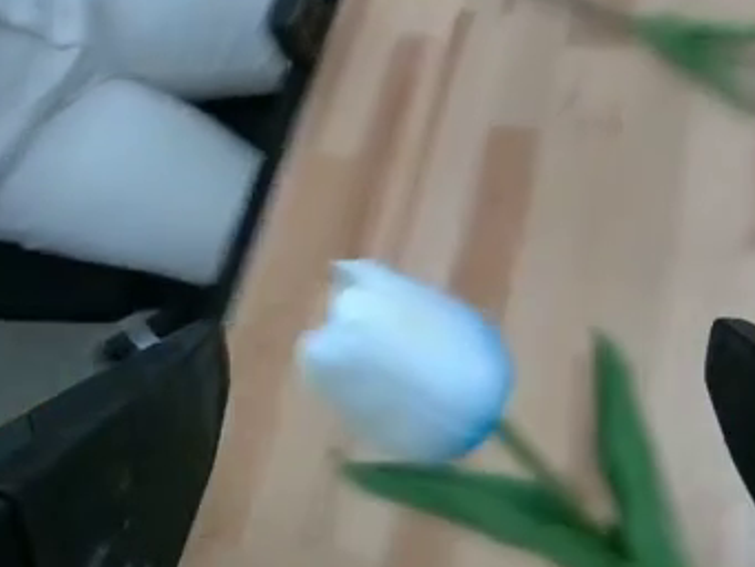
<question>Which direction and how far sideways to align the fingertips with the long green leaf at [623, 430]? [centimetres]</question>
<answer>11.4 cm to the right</answer>
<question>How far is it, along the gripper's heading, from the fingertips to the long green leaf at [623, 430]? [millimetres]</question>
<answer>246 mm</answer>
